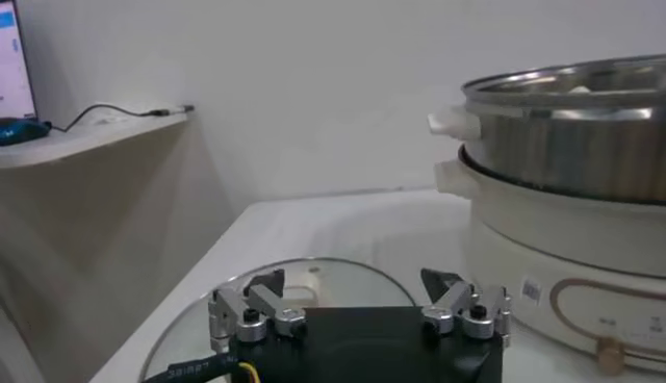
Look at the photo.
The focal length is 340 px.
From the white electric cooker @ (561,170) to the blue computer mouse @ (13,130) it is 70.7cm.
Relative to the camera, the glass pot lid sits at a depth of 33.4cm.
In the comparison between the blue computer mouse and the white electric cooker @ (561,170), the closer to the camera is the white electric cooker.
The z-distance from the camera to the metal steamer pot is 22.8cm.
